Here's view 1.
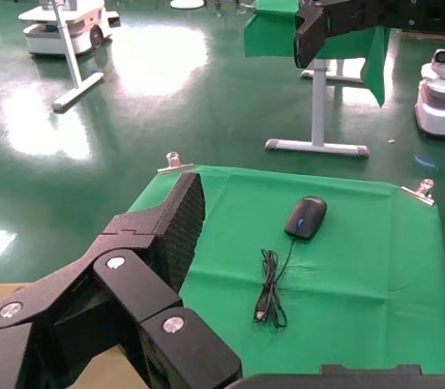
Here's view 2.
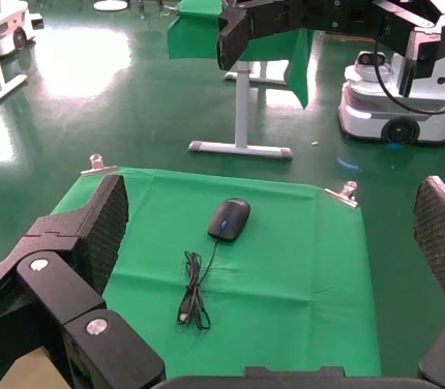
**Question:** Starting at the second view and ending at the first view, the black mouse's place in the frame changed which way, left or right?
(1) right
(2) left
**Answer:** 1

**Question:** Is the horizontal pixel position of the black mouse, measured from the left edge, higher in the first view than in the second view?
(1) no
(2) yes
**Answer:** 2

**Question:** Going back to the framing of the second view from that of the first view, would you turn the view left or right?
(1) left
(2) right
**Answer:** 2

